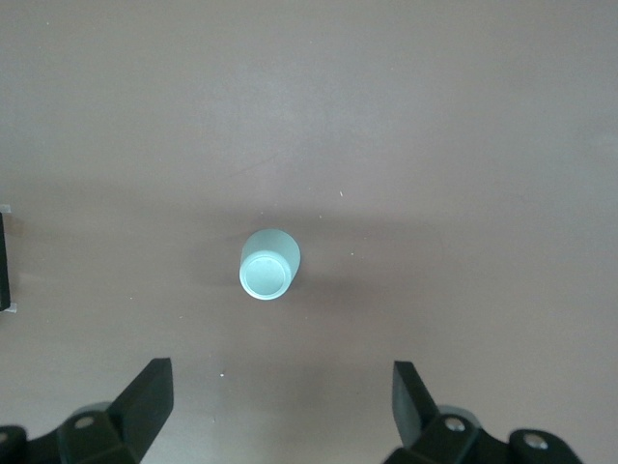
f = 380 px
left/right shift for the light blue cup near (271, 253) (millimetres; positive means right): -30
